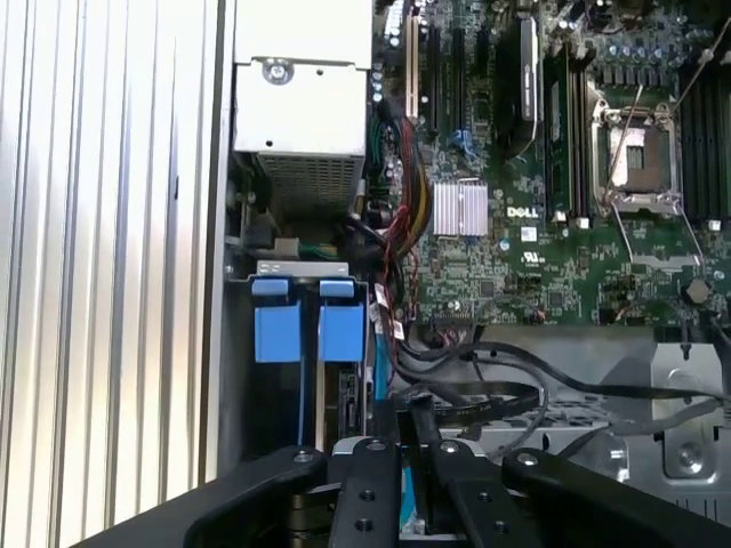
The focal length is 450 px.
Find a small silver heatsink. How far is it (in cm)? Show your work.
Location: (460, 200)
Edges: (460, 179), (460, 235)
Span in pixels = 235 - 179 = 56 px
True span ≈ 4.6 cm
Depth = focal length * true span / span in pixels = 450 * 4.6 / 56 = 37.0 cm
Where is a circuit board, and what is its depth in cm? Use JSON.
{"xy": [537, 268], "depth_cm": 37.3}
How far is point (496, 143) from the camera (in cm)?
37.6
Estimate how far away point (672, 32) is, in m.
0.398
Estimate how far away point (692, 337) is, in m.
0.375
